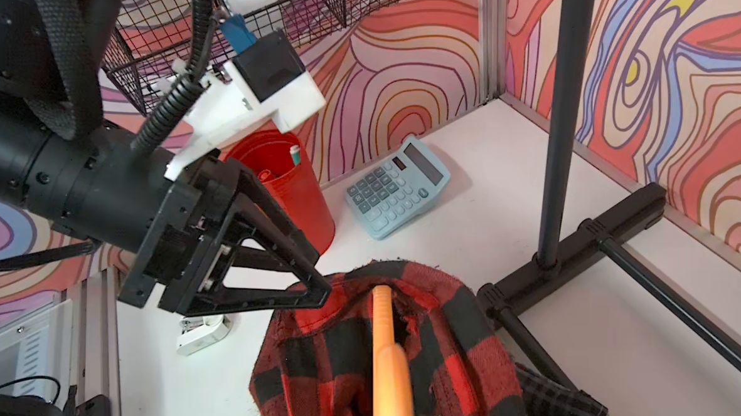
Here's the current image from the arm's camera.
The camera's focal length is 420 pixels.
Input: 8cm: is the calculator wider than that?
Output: Yes.
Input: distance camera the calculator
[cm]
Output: 65.2cm.
